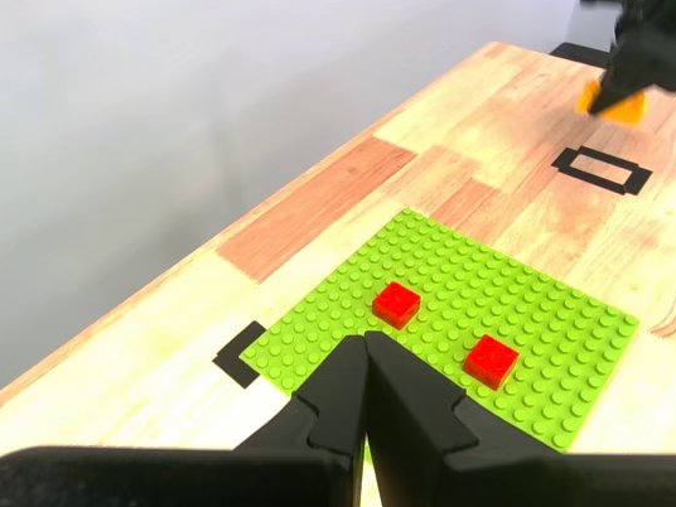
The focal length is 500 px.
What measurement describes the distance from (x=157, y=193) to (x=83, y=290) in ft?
0.889

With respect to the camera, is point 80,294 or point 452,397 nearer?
point 452,397

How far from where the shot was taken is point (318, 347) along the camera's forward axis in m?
0.445

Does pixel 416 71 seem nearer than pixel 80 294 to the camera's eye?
No

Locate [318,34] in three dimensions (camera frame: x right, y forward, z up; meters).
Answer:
(-0.051, 1.270, 0.558)

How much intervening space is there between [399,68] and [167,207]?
0.876m

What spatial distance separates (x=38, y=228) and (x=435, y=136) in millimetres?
766

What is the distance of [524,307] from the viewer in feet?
1.527

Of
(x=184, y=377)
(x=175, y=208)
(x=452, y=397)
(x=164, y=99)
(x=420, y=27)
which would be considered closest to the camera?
(x=452, y=397)

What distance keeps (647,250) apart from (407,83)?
1275 millimetres

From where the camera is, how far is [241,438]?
0.389m

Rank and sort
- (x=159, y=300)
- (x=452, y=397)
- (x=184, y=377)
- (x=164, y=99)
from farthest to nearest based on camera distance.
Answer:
(x=164, y=99) → (x=159, y=300) → (x=184, y=377) → (x=452, y=397)

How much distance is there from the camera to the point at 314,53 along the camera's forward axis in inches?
50.78

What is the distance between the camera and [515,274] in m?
0.498

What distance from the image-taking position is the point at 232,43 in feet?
3.571

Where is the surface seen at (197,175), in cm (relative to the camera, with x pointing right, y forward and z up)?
(-33.7, 117.8, 18.6)

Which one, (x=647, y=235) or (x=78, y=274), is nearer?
(x=647, y=235)

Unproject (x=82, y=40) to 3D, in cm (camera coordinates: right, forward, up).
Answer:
(-44.6, 84.7, 37.1)

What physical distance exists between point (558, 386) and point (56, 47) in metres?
0.900

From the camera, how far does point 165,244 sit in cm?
120.0

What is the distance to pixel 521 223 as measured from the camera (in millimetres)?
549

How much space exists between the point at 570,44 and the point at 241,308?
2.611 meters

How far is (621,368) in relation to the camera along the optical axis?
42.0 cm
